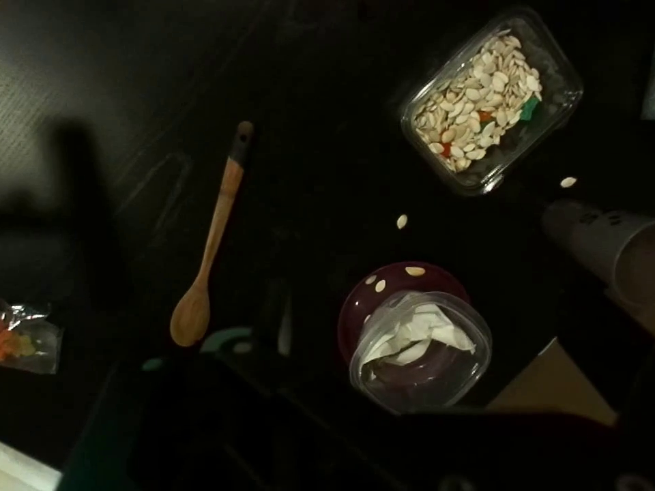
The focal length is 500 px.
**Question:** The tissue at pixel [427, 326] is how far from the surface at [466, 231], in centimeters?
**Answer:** 13.6 cm

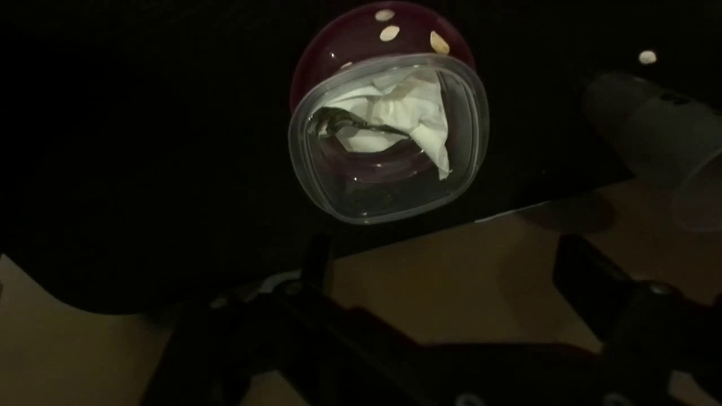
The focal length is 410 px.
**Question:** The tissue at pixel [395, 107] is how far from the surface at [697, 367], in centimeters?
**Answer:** 31.6 cm

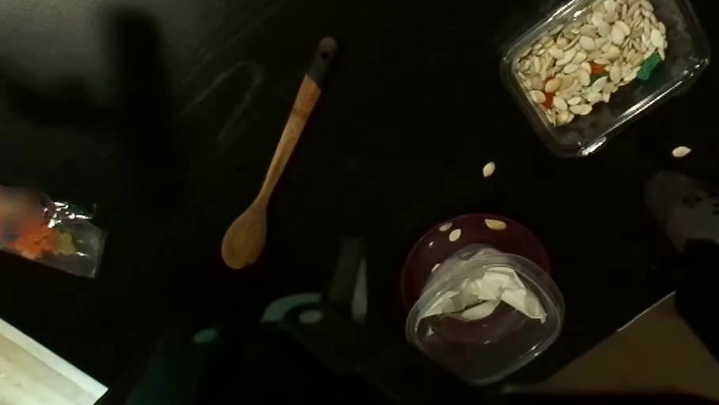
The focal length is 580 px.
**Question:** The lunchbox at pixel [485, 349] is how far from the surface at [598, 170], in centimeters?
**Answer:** 25.7 cm

